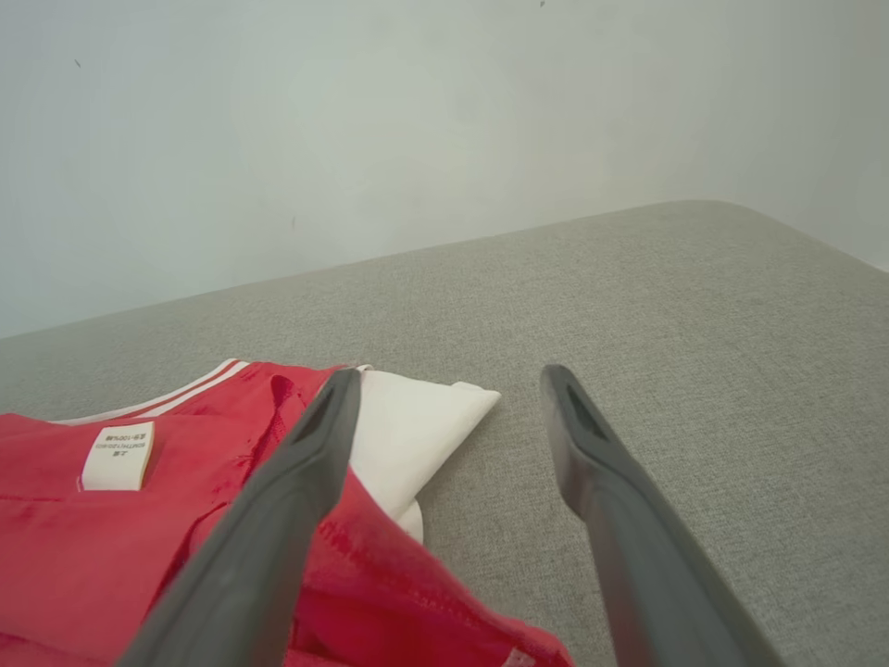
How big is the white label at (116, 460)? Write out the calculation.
Actual size ≈ 2.8 cm
Edge pixels: (116, 489), (118, 426)
Apparent size = √((118 − 116)² + (489 − 426)²) = 63 px
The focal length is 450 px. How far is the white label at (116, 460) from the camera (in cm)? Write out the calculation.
Depth = focal length × actual size ÷ apparent size = 450 × 2.8 ÷ 63 = 20.0 cm
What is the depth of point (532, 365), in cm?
25.6
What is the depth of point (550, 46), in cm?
53.5
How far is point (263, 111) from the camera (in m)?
0.549
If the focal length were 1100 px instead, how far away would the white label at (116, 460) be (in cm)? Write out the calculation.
Depth = focal length × actual size ÷ apparent size = 1100 × 2.8 ÷ 63 = 48.9 cm
